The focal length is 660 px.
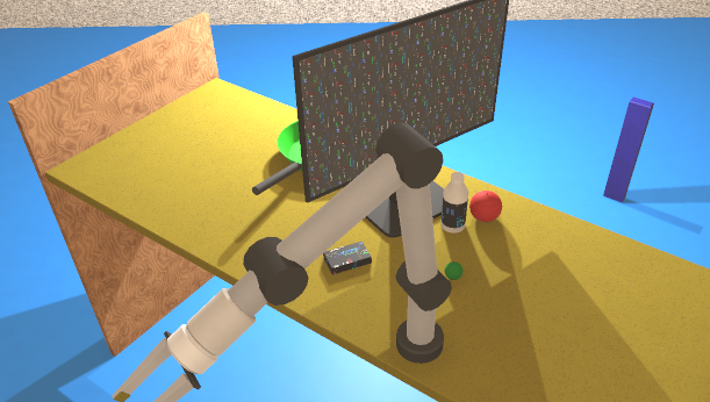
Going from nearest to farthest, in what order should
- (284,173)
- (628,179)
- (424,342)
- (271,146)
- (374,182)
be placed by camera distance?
(374,182) → (424,342) → (284,173) → (271,146) → (628,179)

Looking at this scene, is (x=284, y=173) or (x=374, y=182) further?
(x=284, y=173)

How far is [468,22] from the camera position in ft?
4.674

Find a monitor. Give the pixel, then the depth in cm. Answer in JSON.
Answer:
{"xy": [394, 86], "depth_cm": 139.4}

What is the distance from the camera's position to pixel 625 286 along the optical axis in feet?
4.594

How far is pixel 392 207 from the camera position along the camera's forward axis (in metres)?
1.609

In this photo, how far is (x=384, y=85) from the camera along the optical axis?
1.374 metres

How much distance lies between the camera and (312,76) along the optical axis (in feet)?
4.111

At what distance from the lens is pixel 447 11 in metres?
1.371

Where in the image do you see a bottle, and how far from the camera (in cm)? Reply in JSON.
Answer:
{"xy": [454, 203], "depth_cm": 149.2}

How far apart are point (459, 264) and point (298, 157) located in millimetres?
588

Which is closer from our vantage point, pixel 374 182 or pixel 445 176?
pixel 374 182

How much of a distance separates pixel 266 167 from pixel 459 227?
0.546m

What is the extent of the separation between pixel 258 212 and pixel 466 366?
647 millimetres

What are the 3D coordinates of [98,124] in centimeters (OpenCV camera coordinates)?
(-69.9, -20.7, 184.7)

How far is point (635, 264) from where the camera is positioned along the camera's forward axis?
1.451 metres

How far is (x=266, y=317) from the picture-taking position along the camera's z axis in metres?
2.349

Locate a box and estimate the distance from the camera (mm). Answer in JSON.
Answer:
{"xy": [346, 257], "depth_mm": 1462}

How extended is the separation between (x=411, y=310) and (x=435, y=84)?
20.92 inches

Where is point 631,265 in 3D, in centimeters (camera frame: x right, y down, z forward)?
(61.4, 14.3, 144.9)
